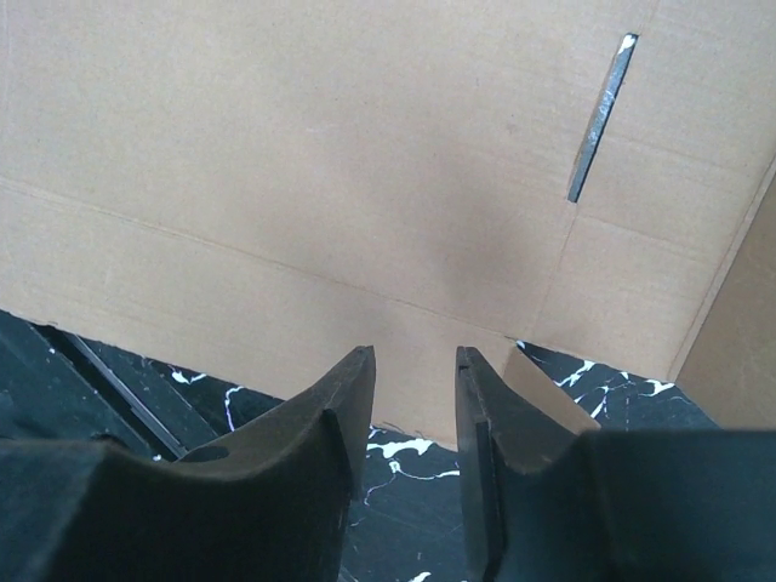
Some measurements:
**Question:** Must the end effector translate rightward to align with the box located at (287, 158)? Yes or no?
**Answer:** No

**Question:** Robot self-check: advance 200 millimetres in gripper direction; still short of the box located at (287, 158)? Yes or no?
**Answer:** No

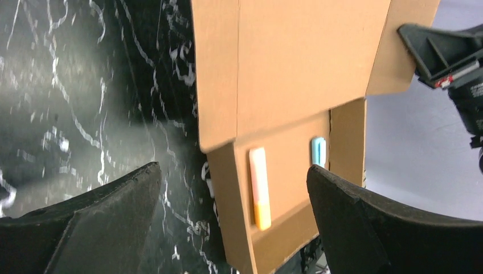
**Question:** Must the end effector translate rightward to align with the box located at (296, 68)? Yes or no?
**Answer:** Yes

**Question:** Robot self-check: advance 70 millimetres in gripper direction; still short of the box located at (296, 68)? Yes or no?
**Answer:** Yes

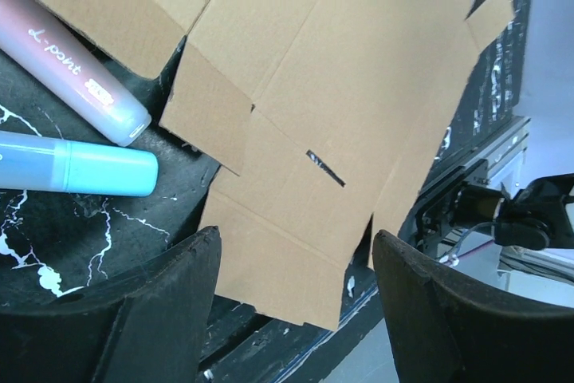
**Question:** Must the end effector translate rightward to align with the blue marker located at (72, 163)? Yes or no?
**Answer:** No

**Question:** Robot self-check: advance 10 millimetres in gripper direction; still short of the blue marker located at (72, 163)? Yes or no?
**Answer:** Yes

